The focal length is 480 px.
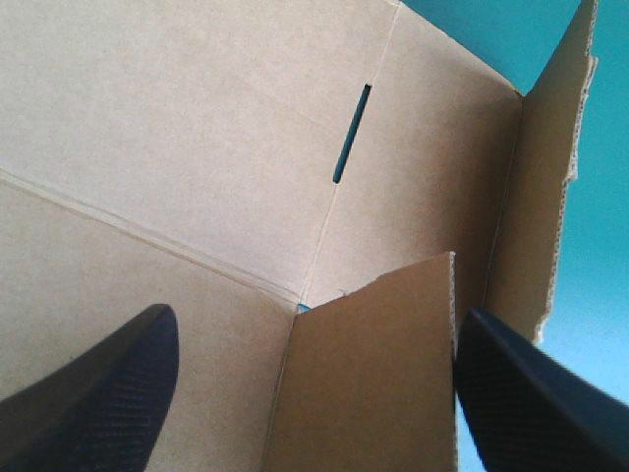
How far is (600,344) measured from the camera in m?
0.309

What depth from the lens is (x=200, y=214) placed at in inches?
7.89

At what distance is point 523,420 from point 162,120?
168mm

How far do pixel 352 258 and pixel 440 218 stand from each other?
0.205 feet

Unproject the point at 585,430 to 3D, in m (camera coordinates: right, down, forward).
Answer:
(0.039, 0.031, 0.071)

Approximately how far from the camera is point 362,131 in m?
0.250

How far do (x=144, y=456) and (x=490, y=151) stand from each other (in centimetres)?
25.2

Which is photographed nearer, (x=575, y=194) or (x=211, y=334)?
(x=211, y=334)

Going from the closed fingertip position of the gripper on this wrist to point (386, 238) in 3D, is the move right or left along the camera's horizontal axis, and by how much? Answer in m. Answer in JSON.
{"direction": "right", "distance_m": 0.036}

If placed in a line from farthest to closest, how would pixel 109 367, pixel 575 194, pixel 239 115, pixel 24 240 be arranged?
pixel 575 194 > pixel 239 115 > pixel 24 240 > pixel 109 367

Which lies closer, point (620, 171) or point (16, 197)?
point (16, 197)

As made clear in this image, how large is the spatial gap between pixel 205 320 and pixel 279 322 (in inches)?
1.27

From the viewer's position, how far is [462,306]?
256mm

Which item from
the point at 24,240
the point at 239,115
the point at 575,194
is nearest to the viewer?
the point at 24,240

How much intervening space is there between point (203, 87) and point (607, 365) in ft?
0.963

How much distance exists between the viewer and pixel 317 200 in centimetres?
22.9

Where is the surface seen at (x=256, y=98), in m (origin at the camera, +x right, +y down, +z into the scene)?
(-0.026, -0.053, 0.223)

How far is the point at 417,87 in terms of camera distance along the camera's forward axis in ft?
0.900

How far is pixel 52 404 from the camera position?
7.5 centimetres

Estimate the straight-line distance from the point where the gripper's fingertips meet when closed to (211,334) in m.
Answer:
0.082

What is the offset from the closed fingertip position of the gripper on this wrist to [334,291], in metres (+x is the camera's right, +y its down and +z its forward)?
(0.009, 0.004, 0.101)

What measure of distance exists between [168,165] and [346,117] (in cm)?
9.5

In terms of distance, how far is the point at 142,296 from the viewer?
183mm

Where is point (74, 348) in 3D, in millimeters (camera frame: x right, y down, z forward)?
(-82, 47, 169)

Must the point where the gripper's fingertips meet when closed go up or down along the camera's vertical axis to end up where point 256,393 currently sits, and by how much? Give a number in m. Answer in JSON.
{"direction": "down", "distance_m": 0.041}

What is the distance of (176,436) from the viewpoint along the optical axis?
18.0cm

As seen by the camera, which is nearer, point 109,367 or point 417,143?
point 109,367
